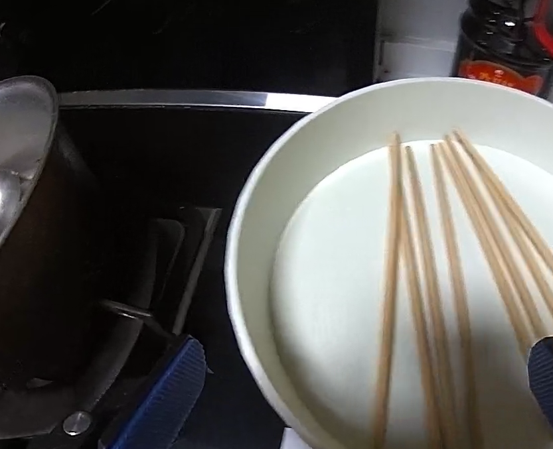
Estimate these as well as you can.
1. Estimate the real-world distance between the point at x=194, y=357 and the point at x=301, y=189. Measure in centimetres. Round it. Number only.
19
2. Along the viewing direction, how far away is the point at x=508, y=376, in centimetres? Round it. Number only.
20
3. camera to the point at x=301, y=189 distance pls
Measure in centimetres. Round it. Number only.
28
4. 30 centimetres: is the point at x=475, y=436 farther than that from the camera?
no
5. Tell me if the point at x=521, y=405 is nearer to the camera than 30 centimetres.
yes
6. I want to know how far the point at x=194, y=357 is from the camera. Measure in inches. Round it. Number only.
4
